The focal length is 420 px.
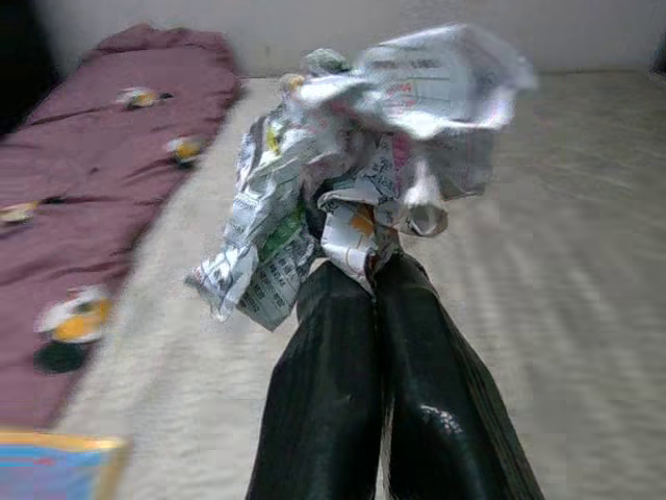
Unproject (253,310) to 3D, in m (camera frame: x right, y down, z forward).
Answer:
(-0.019, 0.015, 0.102)

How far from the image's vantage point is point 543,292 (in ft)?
1.868

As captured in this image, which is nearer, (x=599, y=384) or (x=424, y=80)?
(x=424, y=80)

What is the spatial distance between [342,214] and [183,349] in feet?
1.572

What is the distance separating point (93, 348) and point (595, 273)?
0.672 meters

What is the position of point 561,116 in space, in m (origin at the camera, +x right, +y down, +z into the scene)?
(0.535, -0.308, 0.982)

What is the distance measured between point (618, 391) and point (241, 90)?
1068 millimetres

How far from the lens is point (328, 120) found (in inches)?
3.52

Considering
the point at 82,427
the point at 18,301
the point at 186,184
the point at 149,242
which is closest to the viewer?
the point at 82,427

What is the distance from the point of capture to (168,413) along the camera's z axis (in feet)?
1.486

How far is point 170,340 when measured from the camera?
1.728 ft

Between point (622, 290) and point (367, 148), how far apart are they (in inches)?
24.43

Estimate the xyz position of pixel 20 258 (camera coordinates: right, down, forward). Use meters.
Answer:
(-0.441, 0.015, 0.599)

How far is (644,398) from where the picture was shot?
17.70 inches

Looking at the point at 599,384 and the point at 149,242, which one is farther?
the point at 149,242

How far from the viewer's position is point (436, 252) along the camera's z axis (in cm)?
63.6

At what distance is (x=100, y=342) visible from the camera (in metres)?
0.525

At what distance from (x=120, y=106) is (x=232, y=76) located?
28.2 cm

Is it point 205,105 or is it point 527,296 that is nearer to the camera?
point 527,296

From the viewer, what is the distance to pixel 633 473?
393 millimetres

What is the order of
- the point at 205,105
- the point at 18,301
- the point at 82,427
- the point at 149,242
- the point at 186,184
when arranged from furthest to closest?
the point at 205,105
the point at 186,184
the point at 149,242
the point at 18,301
the point at 82,427

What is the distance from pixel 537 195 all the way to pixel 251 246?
2.498ft

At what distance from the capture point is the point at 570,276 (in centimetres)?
59.1
